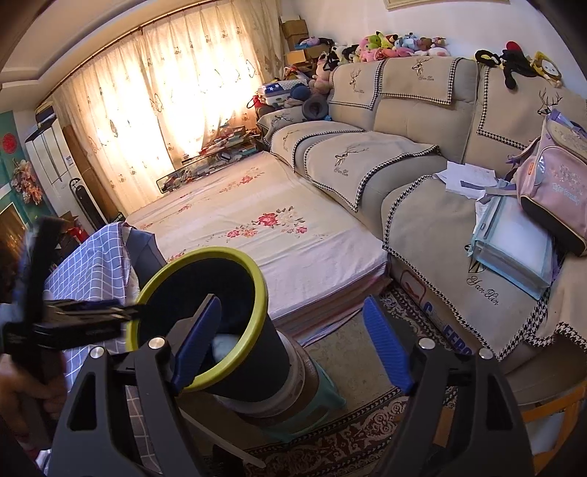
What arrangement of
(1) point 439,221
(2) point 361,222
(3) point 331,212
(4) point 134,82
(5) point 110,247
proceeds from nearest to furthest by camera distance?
(5) point 110,247
(1) point 439,221
(2) point 361,222
(3) point 331,212
(4) point 134,82

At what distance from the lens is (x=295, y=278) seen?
0.89m

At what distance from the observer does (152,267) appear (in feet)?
1.81

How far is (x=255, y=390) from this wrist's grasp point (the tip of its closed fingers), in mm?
294

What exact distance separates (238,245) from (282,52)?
2508 millimetres

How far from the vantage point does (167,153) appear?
231.1cm

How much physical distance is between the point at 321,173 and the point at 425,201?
630 mm

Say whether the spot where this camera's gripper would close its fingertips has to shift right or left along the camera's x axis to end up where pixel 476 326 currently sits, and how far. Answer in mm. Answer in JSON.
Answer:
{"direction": "right", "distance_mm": 502}

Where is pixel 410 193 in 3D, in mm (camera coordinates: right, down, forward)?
(405, -158, 682)

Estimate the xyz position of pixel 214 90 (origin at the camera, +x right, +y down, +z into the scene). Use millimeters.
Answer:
(-904, -1766, 2111)

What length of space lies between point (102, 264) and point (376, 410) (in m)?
0.91

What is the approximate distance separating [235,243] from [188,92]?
213.4 centimetres

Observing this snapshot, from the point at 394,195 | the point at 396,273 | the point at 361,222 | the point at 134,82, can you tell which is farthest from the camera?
the point at 134,82

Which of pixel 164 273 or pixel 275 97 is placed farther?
pixel 275 97

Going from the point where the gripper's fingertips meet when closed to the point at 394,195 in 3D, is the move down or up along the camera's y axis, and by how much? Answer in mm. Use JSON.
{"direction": "up", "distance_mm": 200}

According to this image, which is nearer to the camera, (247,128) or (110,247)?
(110,247)

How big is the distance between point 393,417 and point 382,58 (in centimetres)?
205.5

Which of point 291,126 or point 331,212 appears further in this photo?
point 291,126

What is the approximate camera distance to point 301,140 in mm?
1417

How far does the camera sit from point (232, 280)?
36.5cm

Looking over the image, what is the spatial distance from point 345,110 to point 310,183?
764 millimetres

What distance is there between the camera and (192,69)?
6.105ft

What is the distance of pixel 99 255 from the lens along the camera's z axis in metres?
0.36

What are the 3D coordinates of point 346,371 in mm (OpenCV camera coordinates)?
(206, 492, 728)

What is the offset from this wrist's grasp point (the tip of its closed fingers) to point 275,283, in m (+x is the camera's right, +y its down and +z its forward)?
(-0.064, 0.135, 0.770)

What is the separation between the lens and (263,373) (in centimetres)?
30.8

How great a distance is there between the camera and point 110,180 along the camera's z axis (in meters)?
2.11
